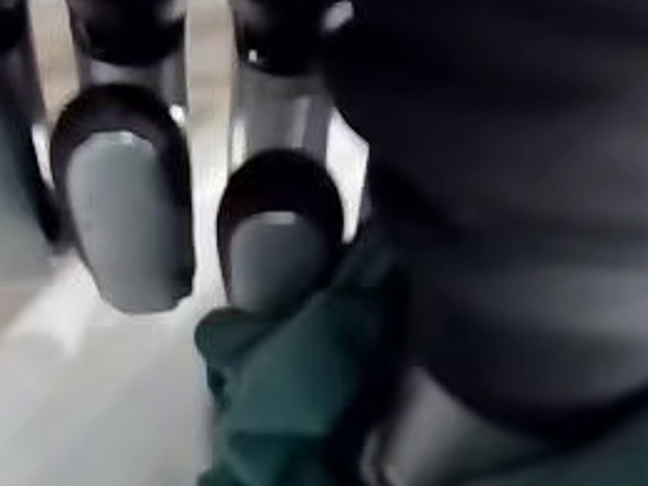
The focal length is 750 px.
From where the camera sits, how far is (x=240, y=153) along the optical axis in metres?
0.124

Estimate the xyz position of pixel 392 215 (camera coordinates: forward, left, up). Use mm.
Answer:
(72, -6, 2)

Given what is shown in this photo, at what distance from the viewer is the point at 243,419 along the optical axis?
10.7 centimetres

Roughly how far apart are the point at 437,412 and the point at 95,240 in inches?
2.15

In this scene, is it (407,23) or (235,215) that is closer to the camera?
(407,23)

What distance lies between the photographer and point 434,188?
0.065 meters

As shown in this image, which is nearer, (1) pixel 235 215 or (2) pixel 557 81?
(2) pixel 557 81

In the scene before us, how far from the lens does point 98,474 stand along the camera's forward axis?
180 millimetres

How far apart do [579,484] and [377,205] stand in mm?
34

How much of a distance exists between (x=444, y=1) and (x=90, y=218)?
6.5 centimetres

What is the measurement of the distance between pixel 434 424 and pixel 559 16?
4.7 cm

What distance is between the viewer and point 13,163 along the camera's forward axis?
3.97 inches

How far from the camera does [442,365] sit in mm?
79

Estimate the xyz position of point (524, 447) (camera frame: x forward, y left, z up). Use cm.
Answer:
(8.1, -2.1, -2.2)

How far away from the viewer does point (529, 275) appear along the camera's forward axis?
67 millimetres

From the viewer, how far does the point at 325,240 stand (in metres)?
0.114

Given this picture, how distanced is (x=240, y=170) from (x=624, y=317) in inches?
2.43

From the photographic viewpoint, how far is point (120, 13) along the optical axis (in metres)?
0.097

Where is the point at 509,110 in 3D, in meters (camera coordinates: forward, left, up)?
(0.058, -0.013, 0.009)
